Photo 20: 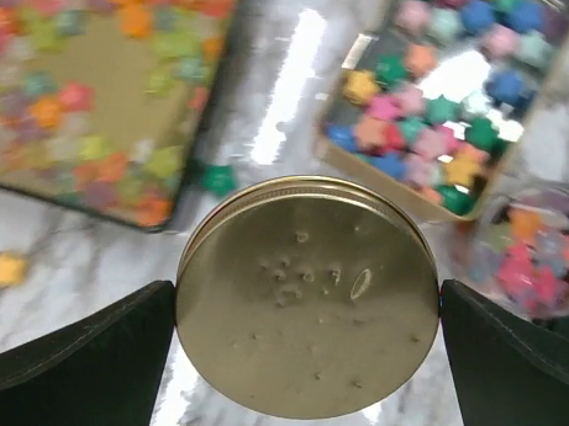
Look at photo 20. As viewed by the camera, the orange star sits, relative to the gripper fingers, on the right.
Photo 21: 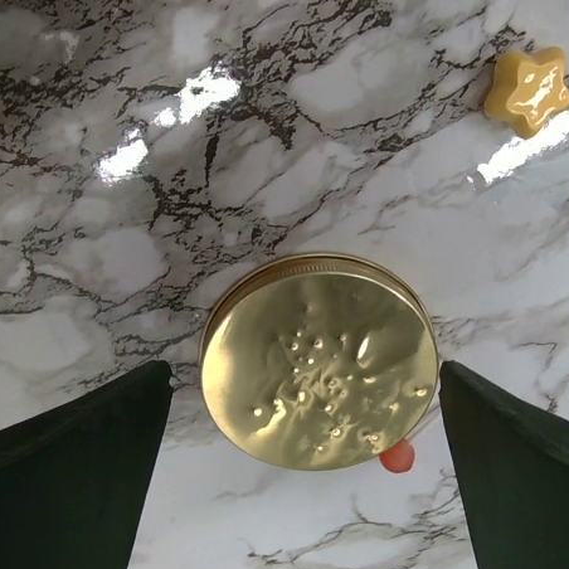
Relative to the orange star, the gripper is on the left.
